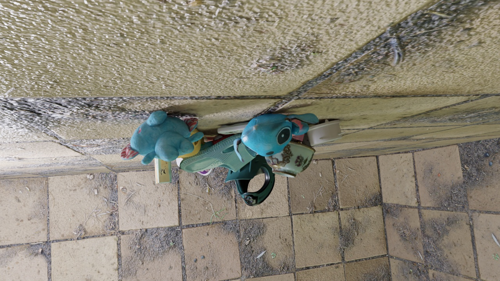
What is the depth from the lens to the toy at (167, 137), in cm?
74.0
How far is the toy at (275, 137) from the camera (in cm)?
86.6
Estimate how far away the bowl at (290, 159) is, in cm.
109.1
